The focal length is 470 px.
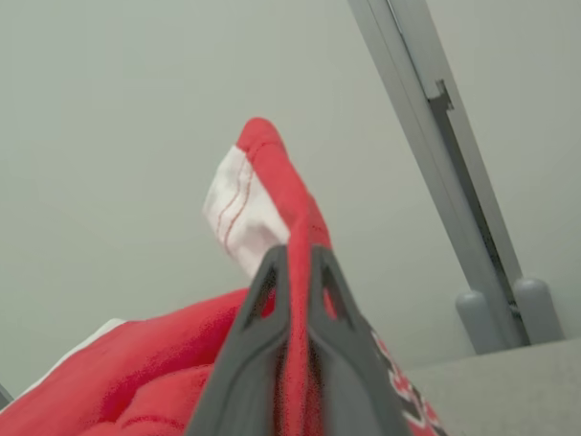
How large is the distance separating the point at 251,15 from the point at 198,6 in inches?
2.57

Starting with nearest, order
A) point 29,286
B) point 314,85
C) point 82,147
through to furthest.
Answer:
point 314,85
point 82,147
point 29,286

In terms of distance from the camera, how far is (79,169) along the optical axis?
0.687 metres

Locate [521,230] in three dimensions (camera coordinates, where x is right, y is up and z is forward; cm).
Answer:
(27.4, -1.4, 54.5)

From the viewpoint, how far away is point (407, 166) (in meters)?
0.559

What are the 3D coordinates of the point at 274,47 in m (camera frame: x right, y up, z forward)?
(-0.019, 0.198, 0.548)

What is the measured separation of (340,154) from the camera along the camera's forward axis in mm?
575

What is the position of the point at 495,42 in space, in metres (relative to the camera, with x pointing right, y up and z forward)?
(0.211, 0.181, 0.478)

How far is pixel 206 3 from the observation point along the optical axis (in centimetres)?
55.0

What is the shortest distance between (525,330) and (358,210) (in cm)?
27.1

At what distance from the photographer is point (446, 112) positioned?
0.520 m

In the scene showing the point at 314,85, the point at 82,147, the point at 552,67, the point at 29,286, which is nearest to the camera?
the point at 552,67

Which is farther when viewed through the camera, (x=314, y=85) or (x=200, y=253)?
(x=200, y=253)

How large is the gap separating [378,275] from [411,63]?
0.269 m

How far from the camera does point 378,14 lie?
0.503 m

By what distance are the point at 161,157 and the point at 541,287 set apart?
519 mm

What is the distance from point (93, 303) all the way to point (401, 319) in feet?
1.667

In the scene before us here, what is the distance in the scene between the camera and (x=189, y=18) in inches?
22.13

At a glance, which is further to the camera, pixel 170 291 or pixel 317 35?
pixel 170 291

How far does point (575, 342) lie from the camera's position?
0.315 m

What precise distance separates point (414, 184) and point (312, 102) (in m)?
0.158

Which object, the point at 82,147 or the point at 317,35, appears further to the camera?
the point at 82,147

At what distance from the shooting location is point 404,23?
0.498m
